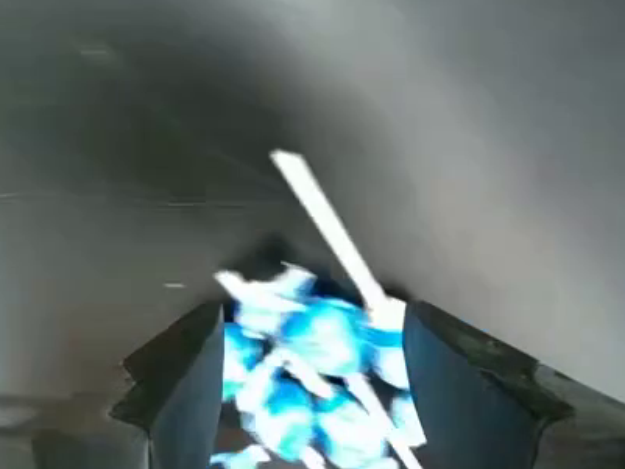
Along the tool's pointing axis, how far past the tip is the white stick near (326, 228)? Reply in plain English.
Projected onto the approach axis, the distance from the fingertips to the white stick near (326, 228) comes to 0.030 meters.
